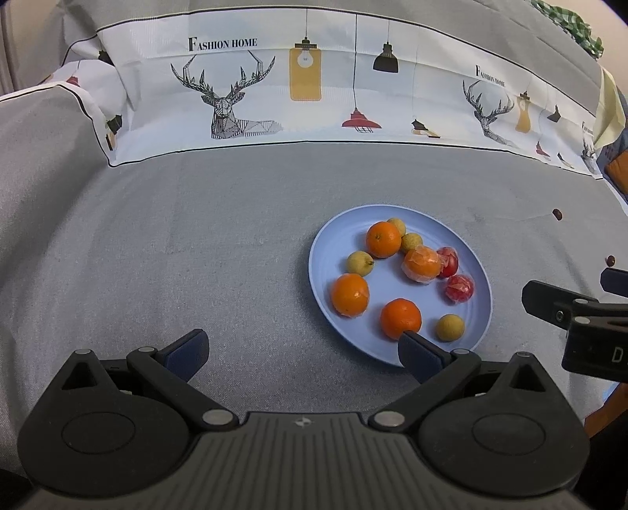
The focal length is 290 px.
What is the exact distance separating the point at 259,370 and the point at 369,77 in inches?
22.05

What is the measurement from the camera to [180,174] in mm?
375

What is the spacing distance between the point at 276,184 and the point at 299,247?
11.2 cm

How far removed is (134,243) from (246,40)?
16.37 inches

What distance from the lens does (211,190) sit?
1.186 ft

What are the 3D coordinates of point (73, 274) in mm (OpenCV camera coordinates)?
(-268, 14, 259)

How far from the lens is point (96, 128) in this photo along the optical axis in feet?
1.053

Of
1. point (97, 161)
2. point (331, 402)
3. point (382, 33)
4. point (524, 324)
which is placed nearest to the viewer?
point (331, 402)

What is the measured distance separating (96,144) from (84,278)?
0.709 ft

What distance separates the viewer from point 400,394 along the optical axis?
222 millimetres

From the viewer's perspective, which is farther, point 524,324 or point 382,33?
point 382,33

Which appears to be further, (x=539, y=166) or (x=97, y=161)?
(x=539, y=166)

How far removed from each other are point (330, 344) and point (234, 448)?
0.673ft

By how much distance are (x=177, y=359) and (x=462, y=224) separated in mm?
385

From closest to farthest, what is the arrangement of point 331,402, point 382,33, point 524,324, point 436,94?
1. point 331,402
2. point 524,324
3. point 382,33
4. point 436,94

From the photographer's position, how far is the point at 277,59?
1.481 feet

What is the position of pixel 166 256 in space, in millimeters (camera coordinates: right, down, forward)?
(-151, -6, 292)

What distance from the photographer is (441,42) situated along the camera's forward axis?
448 millimetres

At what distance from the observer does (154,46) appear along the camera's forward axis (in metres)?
0.358

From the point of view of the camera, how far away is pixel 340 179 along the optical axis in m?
0.398

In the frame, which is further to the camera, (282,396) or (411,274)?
(411,274)

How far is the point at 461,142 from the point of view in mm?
524

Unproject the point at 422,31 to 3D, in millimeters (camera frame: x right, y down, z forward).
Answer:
(246, -485, 432)
